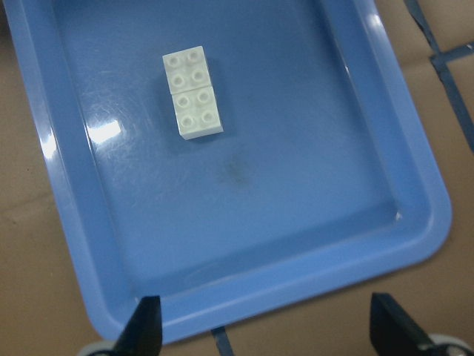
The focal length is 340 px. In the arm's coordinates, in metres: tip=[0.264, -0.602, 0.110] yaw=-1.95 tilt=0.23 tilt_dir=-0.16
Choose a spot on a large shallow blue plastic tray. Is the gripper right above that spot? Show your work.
Large shallow blue plastic tray: at (318, 196)
Spot straight below the gripper: (262, 273)
Error right in the picture ≈ 0.045 m
Error up in the picture ≈ 0.057 m
Picture right, in the arm's axes = (cos(yaw), sin(yaw)) = (cos(-1.95), sin(-1.95)) = (-0.370, -0.929)
Picture up, in the arm's axes = (-sin(yaw), cos(yaw)) = (0.929, -0.370)
Move = error right × picture right + error up × picture up = 0.045 × (-0.370, -0.929) + 0.057 × (0.929, -0.370) = (0.036, -0.063) m
Target = tip + move = (0.264, -0.602) + (0.036, -0.063) = (0.300, -0.665) m
Length of the move = √(0.036² + (-0.063)²) = 0.073 m
Lined up (within 0.02 m)? 0.073 ≥ 0.02, so no
